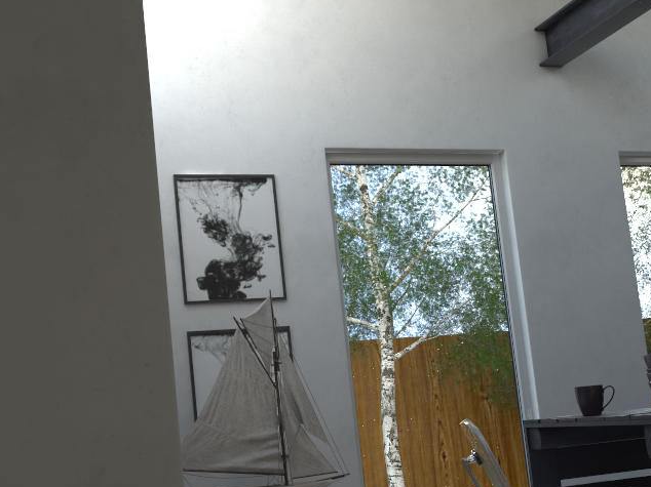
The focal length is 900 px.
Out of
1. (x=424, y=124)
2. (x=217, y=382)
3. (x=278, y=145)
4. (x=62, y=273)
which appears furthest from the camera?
(x=424, y=124)

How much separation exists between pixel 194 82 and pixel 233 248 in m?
0.78

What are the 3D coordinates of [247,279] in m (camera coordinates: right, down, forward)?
(-0.35, 0.16, 4.01)

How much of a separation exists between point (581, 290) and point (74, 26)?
10.6ft

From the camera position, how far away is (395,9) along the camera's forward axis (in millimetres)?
4593

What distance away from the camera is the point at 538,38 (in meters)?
4.87

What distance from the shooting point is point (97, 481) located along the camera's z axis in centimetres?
191

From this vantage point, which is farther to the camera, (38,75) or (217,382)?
(217,382)

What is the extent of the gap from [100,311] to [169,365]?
0.20 meters

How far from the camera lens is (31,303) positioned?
6.36ft

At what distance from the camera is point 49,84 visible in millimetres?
2060

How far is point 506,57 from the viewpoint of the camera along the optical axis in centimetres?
477

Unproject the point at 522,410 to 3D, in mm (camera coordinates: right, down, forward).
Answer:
(965, 832, 4454)

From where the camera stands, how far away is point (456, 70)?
183 inches

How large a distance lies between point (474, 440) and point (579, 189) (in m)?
2.12

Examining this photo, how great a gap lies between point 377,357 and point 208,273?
3.01 feet

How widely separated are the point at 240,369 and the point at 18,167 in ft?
5.38

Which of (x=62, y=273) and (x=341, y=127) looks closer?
(x=62, y=273)

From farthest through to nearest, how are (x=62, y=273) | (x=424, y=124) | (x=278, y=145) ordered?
(x=424, y=124) > (x=278, y=145) > (x=62, y=273)

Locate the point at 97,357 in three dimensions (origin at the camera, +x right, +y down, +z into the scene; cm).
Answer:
(-51, 25, 197)

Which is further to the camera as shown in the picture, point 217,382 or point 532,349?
point 532,349

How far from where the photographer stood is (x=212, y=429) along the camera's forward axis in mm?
3361

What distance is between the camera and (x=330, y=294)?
415 centimetres
